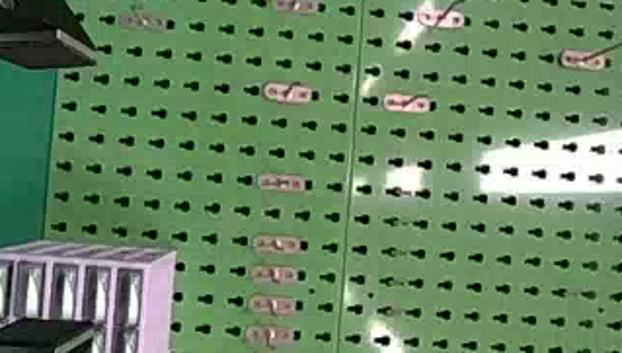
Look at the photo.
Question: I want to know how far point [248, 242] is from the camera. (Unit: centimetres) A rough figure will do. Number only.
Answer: 69

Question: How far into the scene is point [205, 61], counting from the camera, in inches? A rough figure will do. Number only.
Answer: 28

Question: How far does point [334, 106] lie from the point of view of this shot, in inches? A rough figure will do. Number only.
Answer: 28

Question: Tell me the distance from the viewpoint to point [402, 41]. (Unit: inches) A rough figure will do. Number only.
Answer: 29

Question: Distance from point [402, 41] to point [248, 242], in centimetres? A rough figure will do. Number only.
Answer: 43

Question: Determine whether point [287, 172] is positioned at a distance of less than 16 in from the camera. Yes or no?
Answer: no

